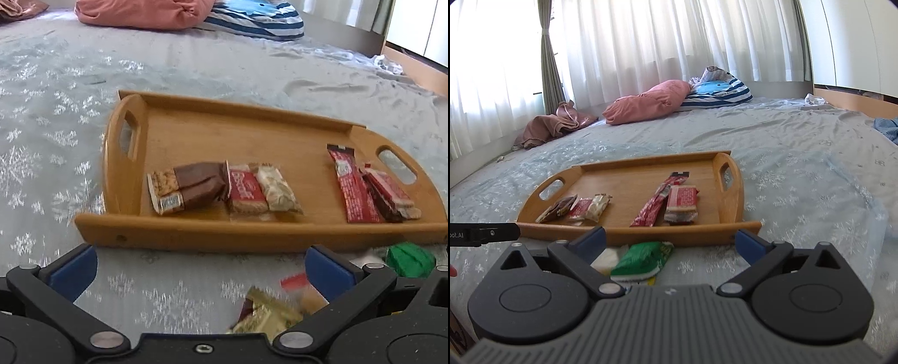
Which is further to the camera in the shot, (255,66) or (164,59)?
(255,66)

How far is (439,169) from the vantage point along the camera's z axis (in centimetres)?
46.8

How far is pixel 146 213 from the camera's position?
0.800ft

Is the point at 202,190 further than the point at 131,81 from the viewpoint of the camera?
No

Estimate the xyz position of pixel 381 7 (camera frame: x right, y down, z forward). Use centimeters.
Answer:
(97.7, -104.2, 157.8)

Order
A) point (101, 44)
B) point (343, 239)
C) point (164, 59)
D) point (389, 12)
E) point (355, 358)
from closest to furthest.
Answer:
point (355, 358) < point (343, 239) < point (164, 59) < point (101, 44) < point (389, 12)

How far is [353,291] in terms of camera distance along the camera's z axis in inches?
3.19

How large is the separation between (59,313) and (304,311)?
0.165 metres

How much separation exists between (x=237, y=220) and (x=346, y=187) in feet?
0.444

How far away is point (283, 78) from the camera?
73.5 cm

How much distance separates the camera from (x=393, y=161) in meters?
0.425

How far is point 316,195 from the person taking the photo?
1.034 ft

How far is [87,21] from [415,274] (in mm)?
1161

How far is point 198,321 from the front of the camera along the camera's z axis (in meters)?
0.180

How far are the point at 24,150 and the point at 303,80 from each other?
2.093 ft

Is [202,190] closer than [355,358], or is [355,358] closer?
[355,358]

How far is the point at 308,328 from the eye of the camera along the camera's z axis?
66 mm

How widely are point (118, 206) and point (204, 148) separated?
15.1 centimetres

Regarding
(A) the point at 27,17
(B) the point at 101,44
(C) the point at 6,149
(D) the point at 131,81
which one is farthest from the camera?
(A) the point at 27,17

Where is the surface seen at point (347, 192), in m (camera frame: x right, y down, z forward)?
(0.125, 0.012, 0.312)

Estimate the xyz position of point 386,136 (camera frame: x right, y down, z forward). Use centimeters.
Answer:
(30.2, -8.0, 53.8)

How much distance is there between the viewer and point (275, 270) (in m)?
0.229

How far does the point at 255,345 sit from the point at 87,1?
123.6 cm
